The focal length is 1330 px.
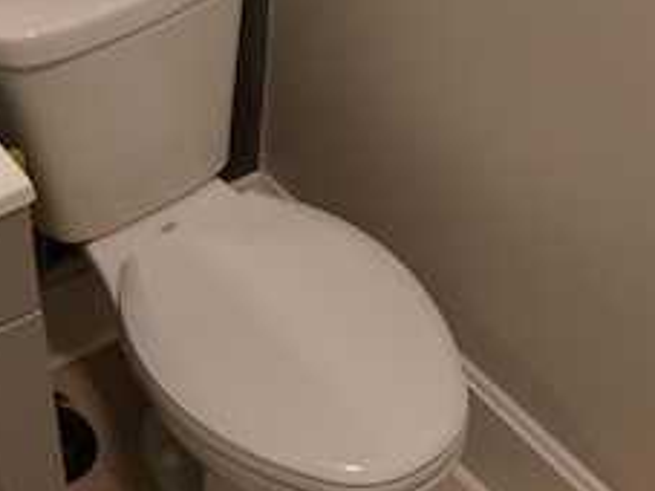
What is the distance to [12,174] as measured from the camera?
1.15 m

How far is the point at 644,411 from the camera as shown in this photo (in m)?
1.60

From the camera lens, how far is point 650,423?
5.24 feet

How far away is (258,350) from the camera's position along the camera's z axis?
5.05 feet

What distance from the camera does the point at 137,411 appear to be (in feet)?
6.48

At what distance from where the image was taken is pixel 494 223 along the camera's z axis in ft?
5.53

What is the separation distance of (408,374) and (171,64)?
1.49 feet

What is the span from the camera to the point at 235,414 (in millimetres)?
1482

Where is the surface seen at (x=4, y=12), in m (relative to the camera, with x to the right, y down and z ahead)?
(-0.36, -0.26, 1.44)

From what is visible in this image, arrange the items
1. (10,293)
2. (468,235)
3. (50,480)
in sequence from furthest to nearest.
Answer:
(468,235) > (50,480) > (10,293)

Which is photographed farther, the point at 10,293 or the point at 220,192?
the point at 220,192

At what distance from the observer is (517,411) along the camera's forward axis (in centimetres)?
181

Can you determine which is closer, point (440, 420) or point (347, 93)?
point (440, 420)

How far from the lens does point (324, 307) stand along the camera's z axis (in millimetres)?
1584

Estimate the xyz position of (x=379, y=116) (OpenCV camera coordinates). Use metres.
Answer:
(0.07, -0.17, 1.80)

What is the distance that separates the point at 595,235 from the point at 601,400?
23 cm

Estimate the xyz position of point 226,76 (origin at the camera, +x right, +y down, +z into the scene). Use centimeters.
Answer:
(-13, -21, 168)

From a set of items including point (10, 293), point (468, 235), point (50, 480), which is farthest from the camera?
point (468, 235)

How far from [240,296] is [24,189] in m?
0.48

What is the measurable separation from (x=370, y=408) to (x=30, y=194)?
20.0 inches

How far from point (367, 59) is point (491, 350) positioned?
0.42 m

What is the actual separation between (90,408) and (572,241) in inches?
31.2

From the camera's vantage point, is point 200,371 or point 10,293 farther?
point 200,371
